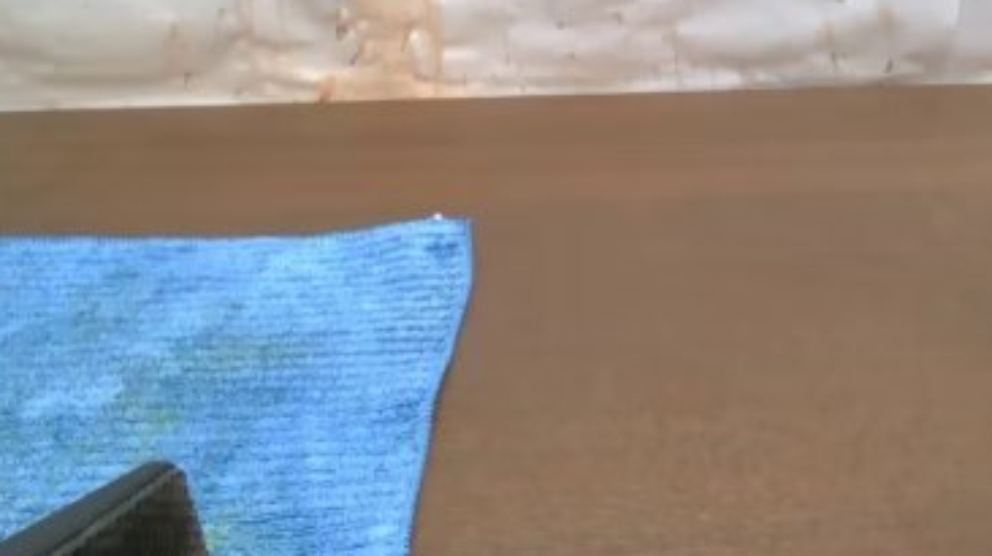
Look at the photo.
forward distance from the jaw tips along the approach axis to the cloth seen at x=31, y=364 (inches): 8.4
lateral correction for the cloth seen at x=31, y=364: left
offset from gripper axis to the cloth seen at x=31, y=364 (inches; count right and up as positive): -10.1, -6.2
